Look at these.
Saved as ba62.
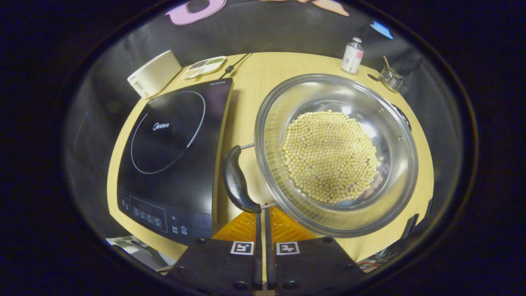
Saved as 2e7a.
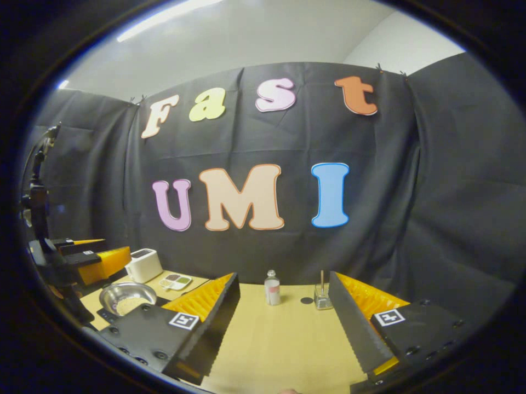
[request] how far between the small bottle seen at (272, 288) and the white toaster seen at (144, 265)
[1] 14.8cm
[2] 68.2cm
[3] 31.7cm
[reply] 2
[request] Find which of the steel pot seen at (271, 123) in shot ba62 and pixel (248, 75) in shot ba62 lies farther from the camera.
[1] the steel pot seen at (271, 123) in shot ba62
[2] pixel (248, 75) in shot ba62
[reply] 2
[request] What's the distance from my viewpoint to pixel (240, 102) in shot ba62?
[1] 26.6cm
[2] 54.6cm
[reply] 1
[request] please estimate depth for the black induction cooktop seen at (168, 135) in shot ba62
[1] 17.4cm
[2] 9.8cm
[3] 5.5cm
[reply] 1
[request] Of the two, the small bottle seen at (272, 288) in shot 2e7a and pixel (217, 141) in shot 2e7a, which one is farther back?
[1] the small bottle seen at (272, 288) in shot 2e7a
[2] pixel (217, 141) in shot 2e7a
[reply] 2
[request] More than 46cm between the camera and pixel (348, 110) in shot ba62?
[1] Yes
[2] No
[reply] 2
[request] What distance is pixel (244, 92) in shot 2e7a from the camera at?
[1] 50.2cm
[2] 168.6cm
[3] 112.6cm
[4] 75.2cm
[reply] 4
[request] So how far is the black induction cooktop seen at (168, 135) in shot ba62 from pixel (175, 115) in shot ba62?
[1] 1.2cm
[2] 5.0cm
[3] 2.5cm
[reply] 2
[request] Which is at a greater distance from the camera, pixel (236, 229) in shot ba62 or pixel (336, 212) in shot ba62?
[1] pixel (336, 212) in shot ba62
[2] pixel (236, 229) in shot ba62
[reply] 1
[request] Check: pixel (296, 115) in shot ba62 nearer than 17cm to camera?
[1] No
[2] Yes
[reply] 1
